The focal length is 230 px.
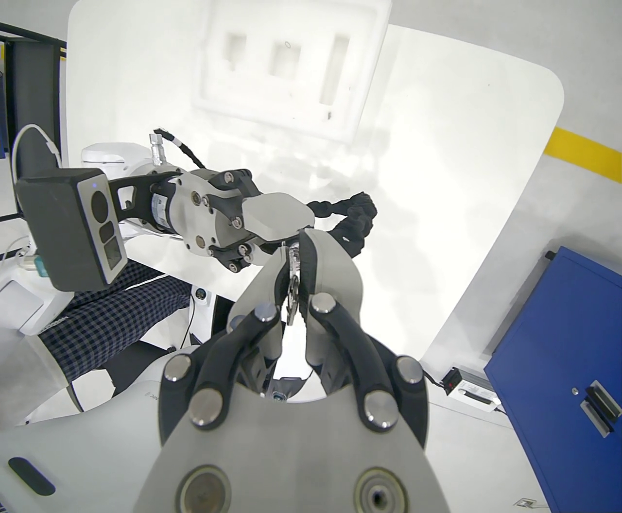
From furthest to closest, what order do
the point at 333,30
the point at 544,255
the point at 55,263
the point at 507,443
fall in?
the point at 507,443
the point at 544,255
the point at 333,30
the point at 55,263

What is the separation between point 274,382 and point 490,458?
152.6 centimetres

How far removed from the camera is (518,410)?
2.478 feet

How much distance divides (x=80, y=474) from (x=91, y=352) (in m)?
0.491

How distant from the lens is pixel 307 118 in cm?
38.6

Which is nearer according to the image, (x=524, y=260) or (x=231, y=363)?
(x=231, y=363)

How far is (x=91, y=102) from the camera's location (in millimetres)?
503

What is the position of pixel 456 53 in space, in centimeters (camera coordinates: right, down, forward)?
(24.1, -29.8, 32.8)

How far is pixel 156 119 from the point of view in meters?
0.481

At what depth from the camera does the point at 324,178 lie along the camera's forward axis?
44.0 cm

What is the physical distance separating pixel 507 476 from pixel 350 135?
2272 millimetres

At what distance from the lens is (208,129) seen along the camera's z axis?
46.3 cm

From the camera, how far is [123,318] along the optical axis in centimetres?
72.6

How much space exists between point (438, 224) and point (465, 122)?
0.171m

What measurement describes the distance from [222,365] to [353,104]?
1.337 feet

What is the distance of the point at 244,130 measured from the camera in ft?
1.469

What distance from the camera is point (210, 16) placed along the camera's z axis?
0.369 metres

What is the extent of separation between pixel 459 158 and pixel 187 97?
51.8cm

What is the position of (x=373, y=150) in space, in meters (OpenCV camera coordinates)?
(0.127, -0.170, 0.403)

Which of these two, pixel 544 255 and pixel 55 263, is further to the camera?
pixel 544 255

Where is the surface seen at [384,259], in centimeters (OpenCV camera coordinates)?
(16.4, 2.4, 45.7)

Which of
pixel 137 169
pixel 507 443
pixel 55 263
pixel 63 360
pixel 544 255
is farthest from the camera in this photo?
pixel 507 443

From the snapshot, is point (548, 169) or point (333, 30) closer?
point (333, 30)
